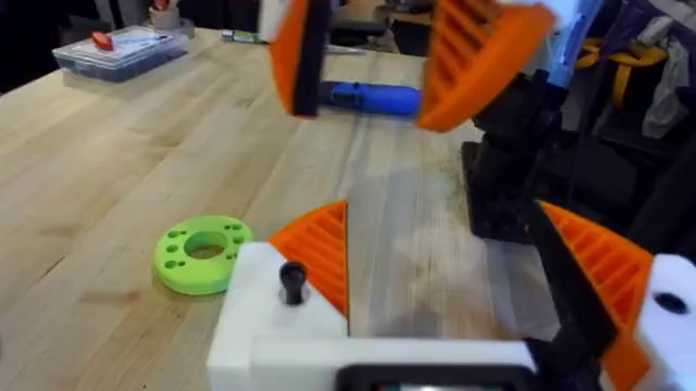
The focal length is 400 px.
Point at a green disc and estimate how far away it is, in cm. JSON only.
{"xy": [197, 249], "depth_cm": 38.0}
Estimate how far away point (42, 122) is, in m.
0.55
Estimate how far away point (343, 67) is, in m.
0.82
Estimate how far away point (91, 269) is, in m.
0.35
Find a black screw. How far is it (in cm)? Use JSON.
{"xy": [294, 273], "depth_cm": 13.8}
